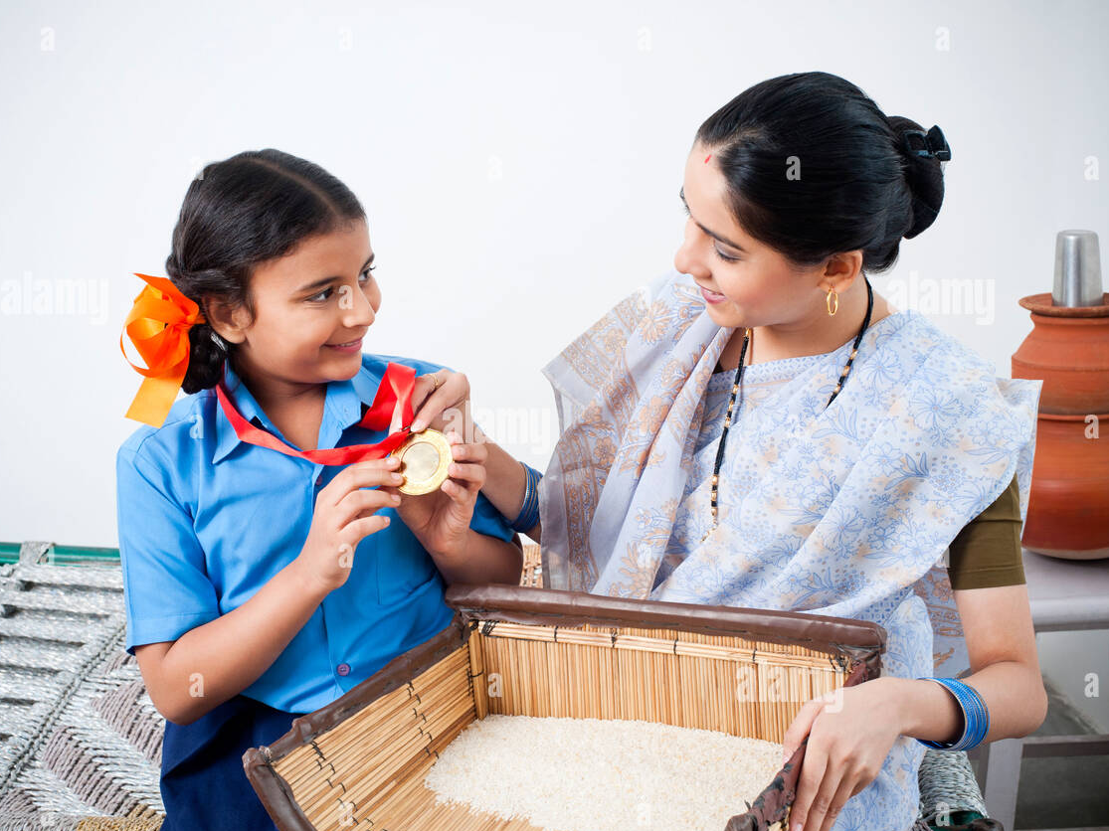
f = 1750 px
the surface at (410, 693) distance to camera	1.4 meters.
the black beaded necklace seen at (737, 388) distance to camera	1.6 meters.
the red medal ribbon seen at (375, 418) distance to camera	1.5 meters.
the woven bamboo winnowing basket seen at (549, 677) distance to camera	1.5 meters.
